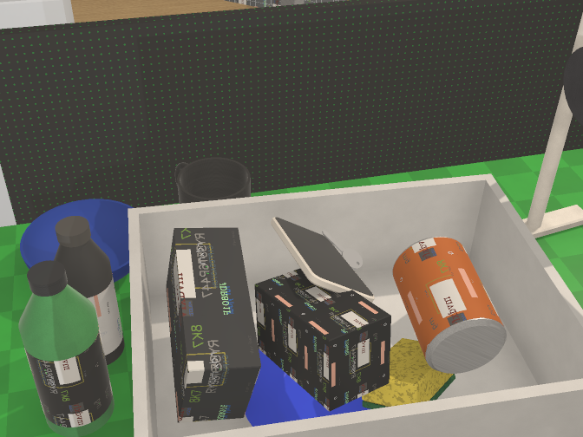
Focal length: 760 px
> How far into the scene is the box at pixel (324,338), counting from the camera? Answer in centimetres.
60.5 centimetres
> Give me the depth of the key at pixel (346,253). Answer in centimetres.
79.2 centimetres
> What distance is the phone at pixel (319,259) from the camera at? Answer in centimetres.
71.0 centimetres
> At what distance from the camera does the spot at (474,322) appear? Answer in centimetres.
63.8 centimetres
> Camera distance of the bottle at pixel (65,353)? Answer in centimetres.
64.0 centimetres
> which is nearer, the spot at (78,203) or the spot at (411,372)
The spot at (411,372)
